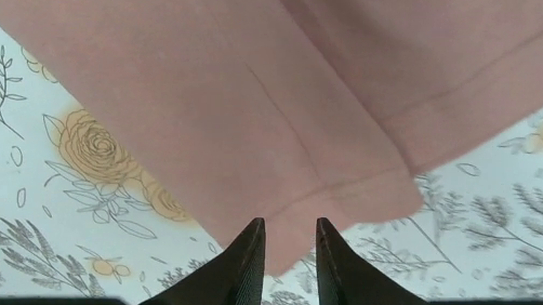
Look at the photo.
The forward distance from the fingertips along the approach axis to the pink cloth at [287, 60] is 66 millimeters.
